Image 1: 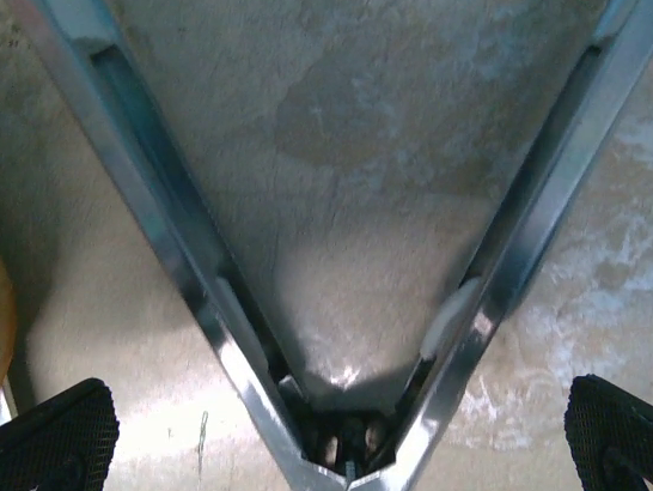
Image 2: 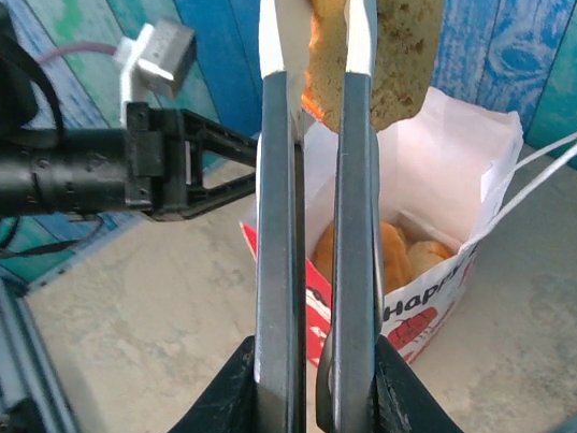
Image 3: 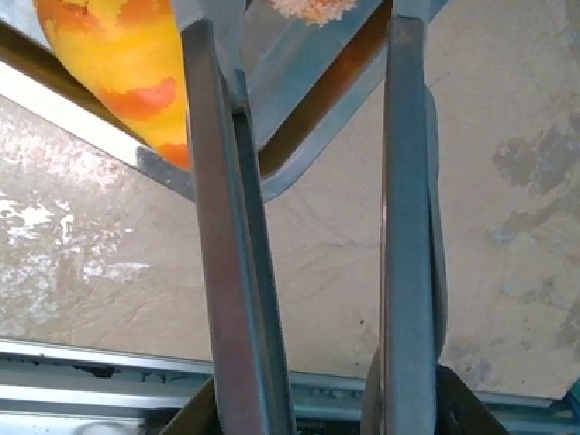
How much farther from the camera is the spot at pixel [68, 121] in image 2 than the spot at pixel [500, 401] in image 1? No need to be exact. 0.46 metres.
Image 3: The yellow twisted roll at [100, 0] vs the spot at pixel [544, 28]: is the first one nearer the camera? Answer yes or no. Yes.
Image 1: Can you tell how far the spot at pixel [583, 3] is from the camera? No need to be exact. 0.10 metres.
